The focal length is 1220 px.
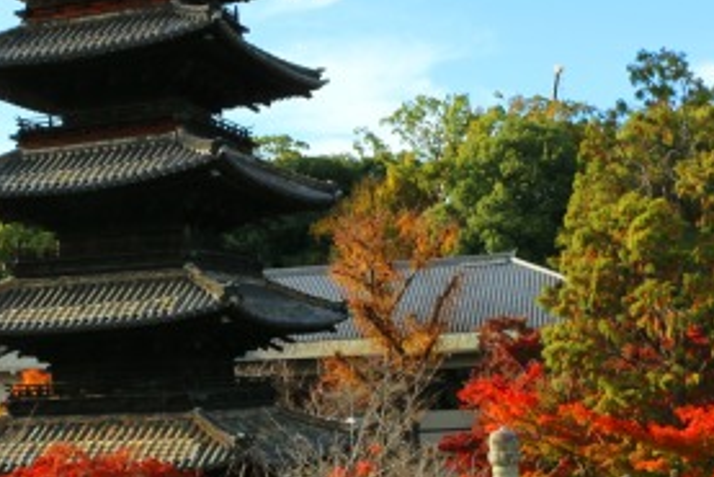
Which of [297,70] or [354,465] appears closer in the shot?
[354,465]

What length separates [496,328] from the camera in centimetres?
3311

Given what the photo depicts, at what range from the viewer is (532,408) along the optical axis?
20327 millimetres

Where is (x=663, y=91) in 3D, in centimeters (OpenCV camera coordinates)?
(1332, -645, 5429)

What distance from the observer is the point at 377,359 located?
34.5 metres

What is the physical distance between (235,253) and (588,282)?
6648mm

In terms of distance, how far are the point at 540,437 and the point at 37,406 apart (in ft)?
29.2

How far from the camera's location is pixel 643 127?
140 feet

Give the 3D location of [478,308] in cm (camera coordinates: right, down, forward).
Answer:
(403, 232, 4173)

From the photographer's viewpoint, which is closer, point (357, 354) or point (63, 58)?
point (63, 58)

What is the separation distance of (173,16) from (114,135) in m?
2.52

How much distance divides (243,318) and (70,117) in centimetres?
570

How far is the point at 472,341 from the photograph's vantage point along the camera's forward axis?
127 ft

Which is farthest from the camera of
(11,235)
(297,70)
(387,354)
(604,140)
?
(11,235)

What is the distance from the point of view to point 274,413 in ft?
75.3

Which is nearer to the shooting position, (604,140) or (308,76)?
(308,76)

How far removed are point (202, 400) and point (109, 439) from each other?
1.71 m

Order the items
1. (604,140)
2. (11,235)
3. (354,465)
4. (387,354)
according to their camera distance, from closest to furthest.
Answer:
(354,465) < (387,354) < (604,140) < (11,235)

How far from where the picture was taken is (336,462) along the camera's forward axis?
20.6 metres

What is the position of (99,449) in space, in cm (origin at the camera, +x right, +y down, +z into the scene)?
(-432, 354, 2040)

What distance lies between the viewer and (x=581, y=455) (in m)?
19.9

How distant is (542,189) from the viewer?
51.8 metres

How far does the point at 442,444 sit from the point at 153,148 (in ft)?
30.6
